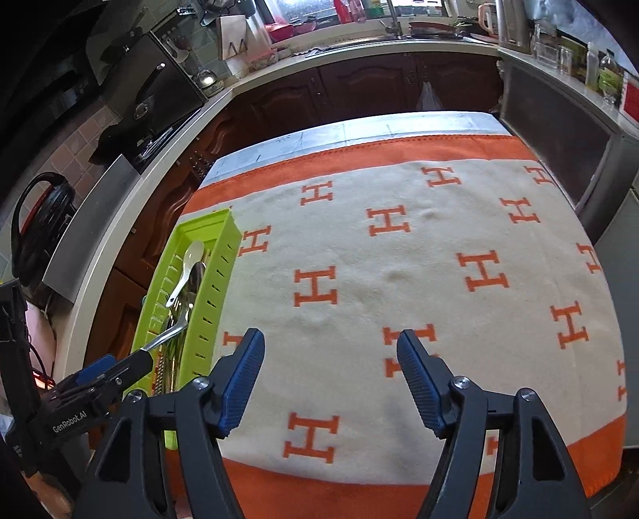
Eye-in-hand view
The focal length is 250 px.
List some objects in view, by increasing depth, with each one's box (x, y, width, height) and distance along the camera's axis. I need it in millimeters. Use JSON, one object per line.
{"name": "orange and white tablecloth", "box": [181, 132, 445, 387], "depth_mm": 233}
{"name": "green plastic basket", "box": [128, 209, 114, 241], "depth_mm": 280}
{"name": "white plastic spoon", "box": [165, 240, 39, 68], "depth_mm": 327}

